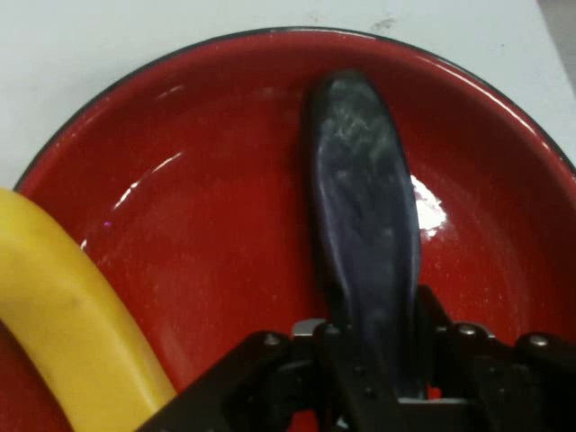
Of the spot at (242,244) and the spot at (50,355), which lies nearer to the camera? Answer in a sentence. That's the spot at (50,355).
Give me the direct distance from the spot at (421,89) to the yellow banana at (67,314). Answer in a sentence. It's about 170 mm.
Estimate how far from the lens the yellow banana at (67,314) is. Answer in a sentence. I'd estimate 207 mm.
